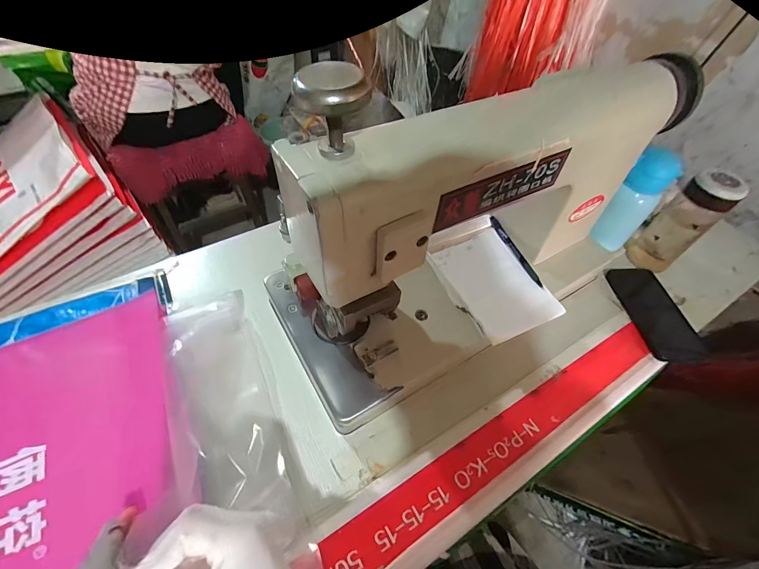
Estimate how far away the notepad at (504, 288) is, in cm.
51.5
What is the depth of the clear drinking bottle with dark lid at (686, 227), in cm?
56.3
